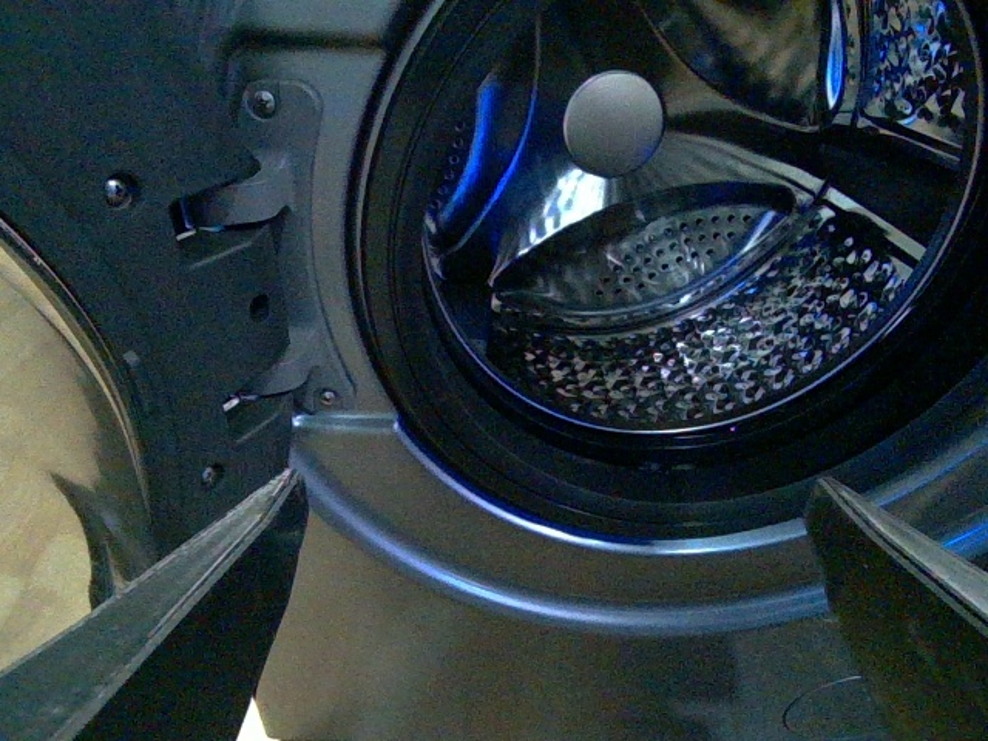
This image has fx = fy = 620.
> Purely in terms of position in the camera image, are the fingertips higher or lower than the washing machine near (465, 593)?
In the camera image, the fingertips appear higher than the washing machine near (465, 593).
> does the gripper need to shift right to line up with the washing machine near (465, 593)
No.
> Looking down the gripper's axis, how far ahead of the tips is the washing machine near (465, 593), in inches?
That'd be 8.2 inches.
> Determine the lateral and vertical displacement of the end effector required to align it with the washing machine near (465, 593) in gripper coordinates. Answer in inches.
It's 1.1 inches left and 10.4 inches down.
